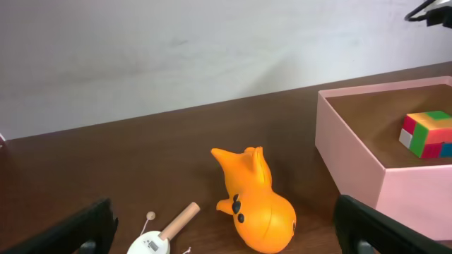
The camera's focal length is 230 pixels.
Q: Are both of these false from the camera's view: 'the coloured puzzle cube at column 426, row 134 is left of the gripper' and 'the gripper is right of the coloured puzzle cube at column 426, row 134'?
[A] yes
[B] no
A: [A] yes
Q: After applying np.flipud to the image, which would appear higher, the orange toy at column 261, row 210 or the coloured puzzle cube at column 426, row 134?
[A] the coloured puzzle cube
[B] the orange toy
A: [B] the orange toy
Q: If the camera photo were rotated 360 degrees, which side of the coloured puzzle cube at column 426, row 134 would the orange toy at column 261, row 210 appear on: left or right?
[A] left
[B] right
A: [A] left
